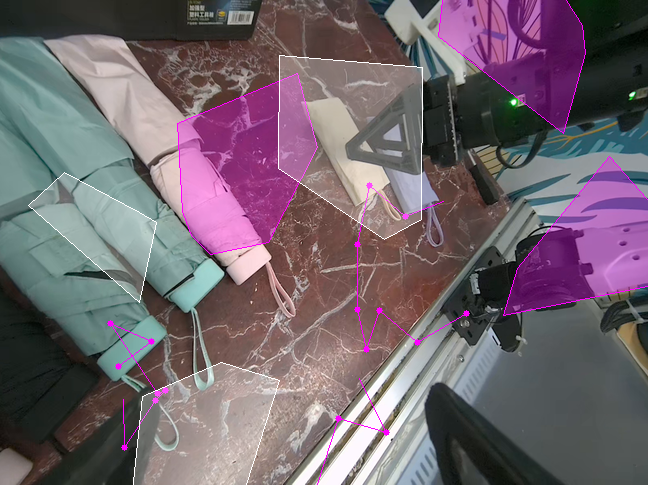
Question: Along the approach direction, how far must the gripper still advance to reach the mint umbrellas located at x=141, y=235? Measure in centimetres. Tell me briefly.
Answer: Roughly 17.4 cm.

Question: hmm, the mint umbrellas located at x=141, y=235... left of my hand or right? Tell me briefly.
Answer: Left, no doubt.

